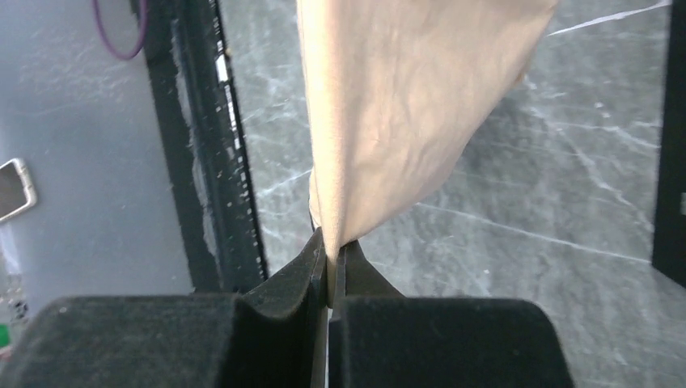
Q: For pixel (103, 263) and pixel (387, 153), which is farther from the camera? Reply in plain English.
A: Pixel (103, 263) lies farther out.
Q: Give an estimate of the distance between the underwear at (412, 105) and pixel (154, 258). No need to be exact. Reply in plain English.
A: I get 19 in.
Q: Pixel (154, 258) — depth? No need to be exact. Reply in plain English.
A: About 19 in.
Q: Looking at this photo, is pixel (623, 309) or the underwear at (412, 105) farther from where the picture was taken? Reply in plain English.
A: Pixel (623, 309), I'd say.
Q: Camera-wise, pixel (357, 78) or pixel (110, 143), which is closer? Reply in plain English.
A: Pixel (357, 78) is the nearer one.
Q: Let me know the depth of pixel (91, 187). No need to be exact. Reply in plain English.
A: The depth is 20 in.
